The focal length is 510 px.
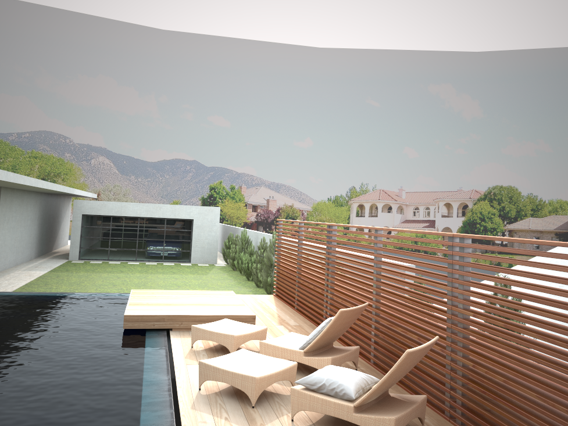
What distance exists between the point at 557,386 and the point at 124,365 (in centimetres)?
453

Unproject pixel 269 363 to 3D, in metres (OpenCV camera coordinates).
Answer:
(-0.15, 1.58, 5.57)

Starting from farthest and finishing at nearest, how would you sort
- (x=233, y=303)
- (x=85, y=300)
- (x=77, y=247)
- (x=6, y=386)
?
(x=77, y=247), (x=85, y=300), (x=233, y=303), (x=6, y=386)

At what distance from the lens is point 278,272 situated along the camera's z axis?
38.6ft

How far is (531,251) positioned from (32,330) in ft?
22.2

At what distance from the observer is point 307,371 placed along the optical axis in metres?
6.31

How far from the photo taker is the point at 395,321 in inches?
239

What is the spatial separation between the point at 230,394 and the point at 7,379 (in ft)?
7.70

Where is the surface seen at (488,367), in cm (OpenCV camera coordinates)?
(175, 131, 452)

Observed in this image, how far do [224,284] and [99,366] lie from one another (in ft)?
39.2

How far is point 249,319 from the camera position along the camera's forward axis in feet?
27.1

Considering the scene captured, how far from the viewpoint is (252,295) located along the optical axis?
464 inches

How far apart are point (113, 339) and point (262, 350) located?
2.34 metres

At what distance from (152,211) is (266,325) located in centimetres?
1715

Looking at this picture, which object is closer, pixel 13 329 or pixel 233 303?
pixel 13 329

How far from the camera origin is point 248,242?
21.4 m

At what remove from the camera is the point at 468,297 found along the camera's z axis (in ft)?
15.9

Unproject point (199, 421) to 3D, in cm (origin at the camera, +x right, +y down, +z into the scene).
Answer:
(-74, 182, 468)

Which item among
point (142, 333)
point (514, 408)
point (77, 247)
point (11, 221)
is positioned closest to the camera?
point (514, 408)

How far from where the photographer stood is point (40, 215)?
79.1 feet

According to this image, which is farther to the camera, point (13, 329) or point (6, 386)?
point (13, 329)

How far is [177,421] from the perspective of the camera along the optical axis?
301 inches

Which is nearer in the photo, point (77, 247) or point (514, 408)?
point (514, 408)
